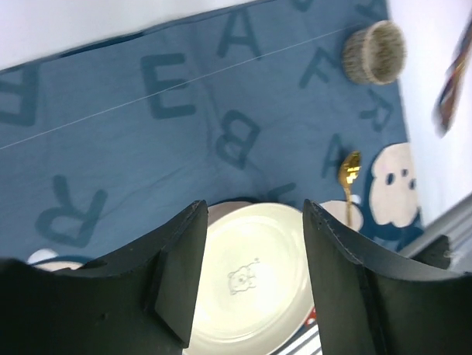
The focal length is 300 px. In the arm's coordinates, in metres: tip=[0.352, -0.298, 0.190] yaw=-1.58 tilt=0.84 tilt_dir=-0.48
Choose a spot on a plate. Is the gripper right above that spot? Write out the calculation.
Plate: at (253, 302)
Going straight down, the gripper lands at: (177, 167)
Error right in the image ~ 0.087 m
Error up in the image ~ -0.174 m
Image right, in the arm's axes = (cos(yaw), sin(yaw)) = (cos(-1.58), sin(-1.58)) = (-0.009, -1.000)
Image up, in the arm's axes = (-sin(yaw), cos(yaw)) = (1.000, -0.009)
Move = error right * image right + error up * image up = 0.087 * (-0.009, -1.000) + (-0.174) * (1.000, -0.009) = (-0.175, -0.085) m
New position = tip + move = (0.352, -0.298) + (-0.175, -0.085) = (0.177, -0.383) m
Distance to move = sqrt((-0.175)**2 + (-0.085)**2) = 0.195 m
Lined up (within 0.02 m)? 0.195 >= 0.02, so no
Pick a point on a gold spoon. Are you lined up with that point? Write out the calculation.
Gold spoon: at (350, 168)
Going straight down, the gripper lands at: (177, 167)
Error right in the image ~ 0.219 m
Error up in the image ~ -0.015 m
Image right, in the arm's axes = (cos(yaw), sin(yaw)) = (cos(-1.58), sin(-1.58)) = (-0.009, -1.000)
Image up, in the arm's axes = (-sin(yaw), cos(yaw)) = (1.000, -0.009)
Move = error right * image right + error up * image up = 0.219 * (-0.009, -1.000) + (-0.015) * (1.000, -0.009) = (-0.017, -0.219) m
New position = tip + move = (0.352, -0.298) + (-0.017, -0.219) = (0.335, -0.517) m
Distance to move = sqrt((-0.017)**2 + (-0.219)**2) = 0.220 m
Lined up (within 0.02 m)? 0.220 >= 0.02, so no
